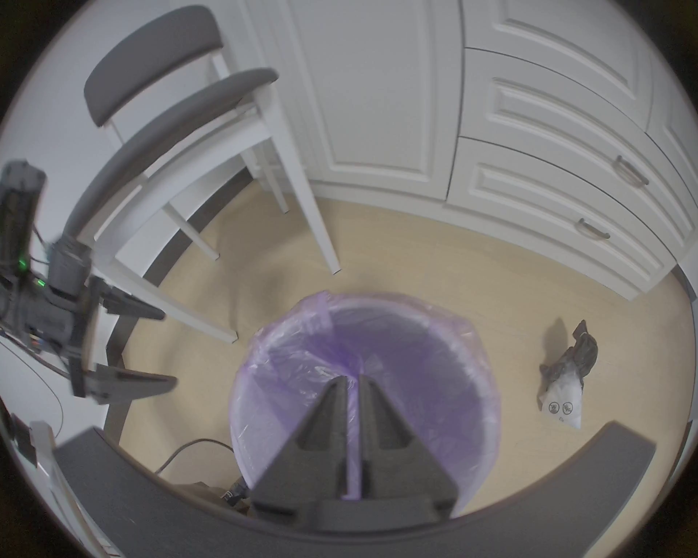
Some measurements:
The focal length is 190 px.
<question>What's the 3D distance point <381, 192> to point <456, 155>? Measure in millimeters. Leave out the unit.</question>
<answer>249</answer>
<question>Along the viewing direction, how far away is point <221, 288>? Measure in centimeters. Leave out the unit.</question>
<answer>54.8</answer>
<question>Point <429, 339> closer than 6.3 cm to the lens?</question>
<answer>no</answer>
